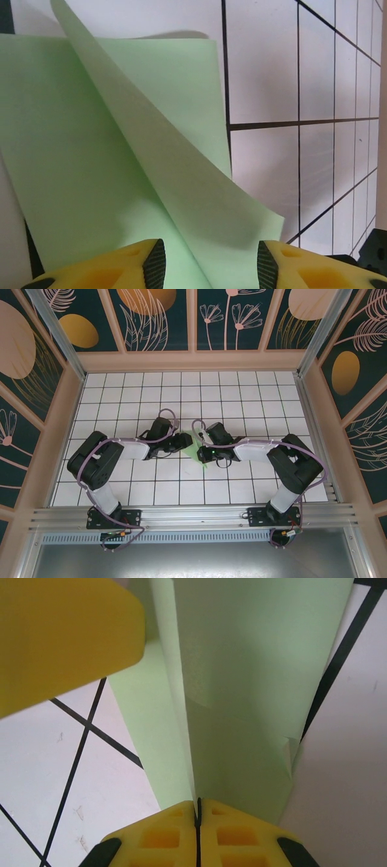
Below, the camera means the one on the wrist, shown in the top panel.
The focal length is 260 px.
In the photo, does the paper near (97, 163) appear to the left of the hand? Yes
